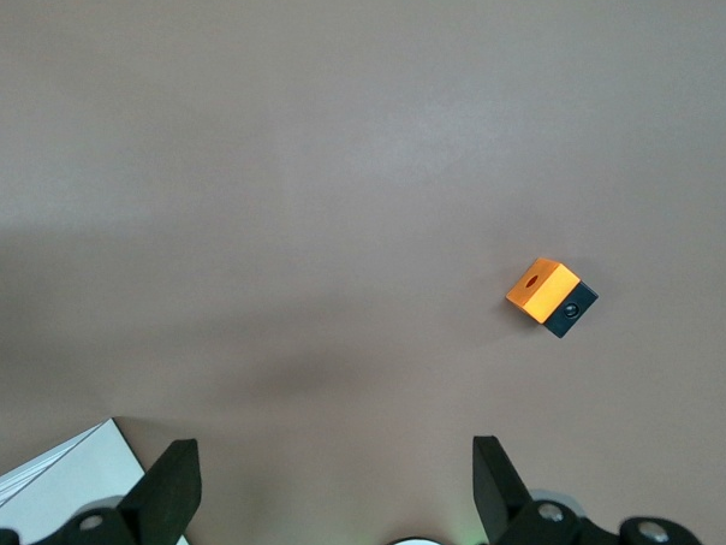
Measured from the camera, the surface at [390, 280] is 63.9 centimetres away.
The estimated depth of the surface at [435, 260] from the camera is 63.5 centimetres.
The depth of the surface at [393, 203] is 62.5 centimetres.
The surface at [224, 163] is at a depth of 61.9 centimetres.
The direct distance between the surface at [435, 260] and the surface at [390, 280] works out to 6.8 centimetres.
